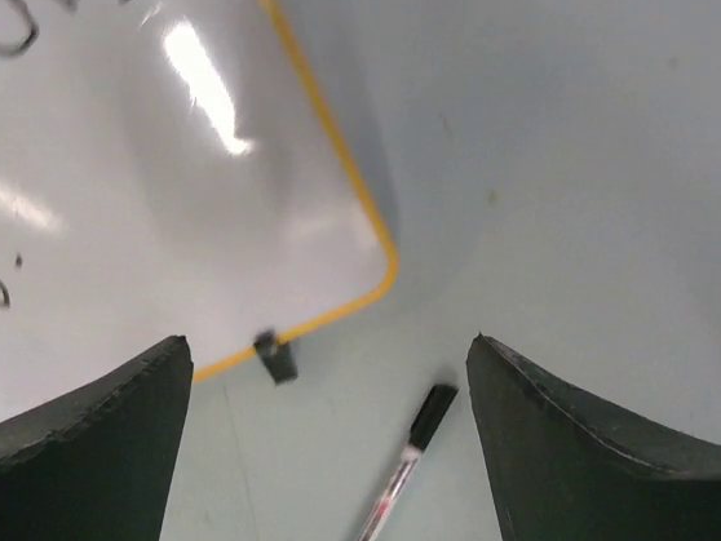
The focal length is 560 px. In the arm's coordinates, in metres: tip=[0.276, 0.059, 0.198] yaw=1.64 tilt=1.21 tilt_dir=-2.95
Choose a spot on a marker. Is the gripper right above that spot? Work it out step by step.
Marker: at (439, 395)
Spot straight below the gripper: (429, 407)
Offset right in the image: about 0.005 m
Offset up in the image: about 0.007 m
Image right, in the arm's axes = (cos(yaw), sin(yaw)) = (cos(1.64), sin(1.64)) = (-0.069, 0.998)
Image up, in the arm's axes = (-sin(yaw), cos(yaw)) = (-0.998, -0.069)
Move = offset right * image right + offset up * image up = 0.005 * (-0.069, 0.998) + 0.007 * (-0.998, -0.069) = (-0.007, 0.005) m
Target = tip + move = (0.276, 0.059) + (-0.007, 0.005) = (0.269, 0.064) m
Length of the move = sqrt((-0.007)^2 + 0.005^2) = 0.009 m
Lined up (within 0.02 m)? 0.009 < 0.02, so yes
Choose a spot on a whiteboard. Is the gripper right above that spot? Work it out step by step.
Whiteboard: at (75, 191)
Spot straight below the gripper: (429, 407)
Offset right in the image: about -0.160 m
Offset up in the image: about 0.102 m
Image right, in the arm's axes = (cos(yaw), sin(yaw)) = (cos(1.64), sin(1.64)) = (-0.069, 0.998)
Image up, in the arm's axes = (-sin(yaw), cos(yaw)) = (-0.998, -0.069)
Move = offset right * image right + offset up * image up = -0.160 * (-0.069, 0.998) + 0.102 * (-0.998, -0.069) = (-0.091, -0.167) m
Target = tip + move = (0.276, 0.059) + (-0.091, -0.167) = (0.185, -0.108) m
Length of the move = sqrt((-0.091)^2 + (-0.167)^2) = 0.190 m
Lined up (within 0.02 m)? 0.190 >= 0.02, so no
